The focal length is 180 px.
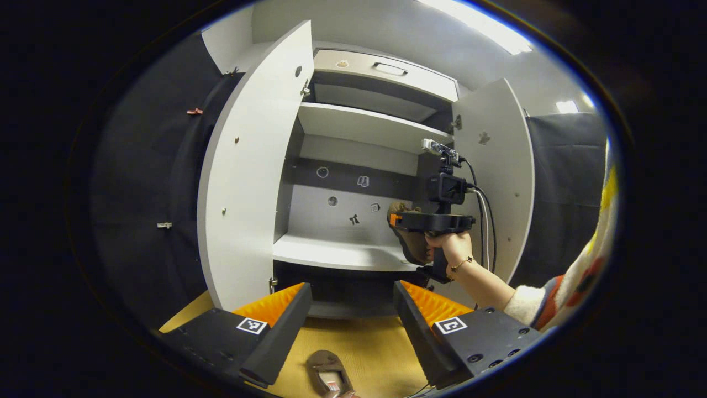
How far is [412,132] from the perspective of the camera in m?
0.501

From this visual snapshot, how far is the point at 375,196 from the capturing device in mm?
689

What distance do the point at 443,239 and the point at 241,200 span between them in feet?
1.069

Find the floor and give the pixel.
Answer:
(375, 342)

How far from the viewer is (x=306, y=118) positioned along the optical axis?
489mm

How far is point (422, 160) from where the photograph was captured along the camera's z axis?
669 millimetres

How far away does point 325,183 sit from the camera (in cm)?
67.0

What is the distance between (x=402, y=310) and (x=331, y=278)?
60.3 cm

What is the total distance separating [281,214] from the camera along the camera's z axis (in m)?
0.528

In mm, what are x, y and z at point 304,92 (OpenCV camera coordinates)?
(-132, -341, 381)

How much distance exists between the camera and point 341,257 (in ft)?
1.521

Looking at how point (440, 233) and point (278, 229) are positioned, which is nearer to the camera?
point (440, 233)

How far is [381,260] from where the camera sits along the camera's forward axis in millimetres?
470

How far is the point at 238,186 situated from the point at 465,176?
49.8 centimetres

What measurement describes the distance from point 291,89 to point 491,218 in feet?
1.708

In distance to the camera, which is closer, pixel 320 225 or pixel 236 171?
pixel 236 171

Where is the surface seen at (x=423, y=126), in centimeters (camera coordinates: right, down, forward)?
(21.2, -25.9, 45.5)

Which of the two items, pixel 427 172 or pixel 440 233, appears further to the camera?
pixel 427 172
